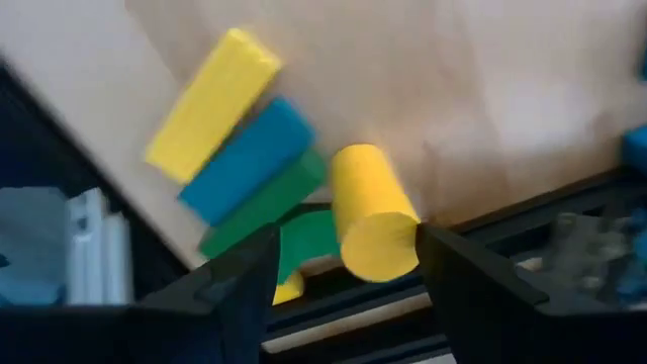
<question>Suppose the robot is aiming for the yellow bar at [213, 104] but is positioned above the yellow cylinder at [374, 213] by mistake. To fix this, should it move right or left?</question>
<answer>left</answer>
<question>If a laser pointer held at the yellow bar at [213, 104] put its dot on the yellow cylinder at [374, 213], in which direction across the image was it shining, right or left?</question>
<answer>right</answer>
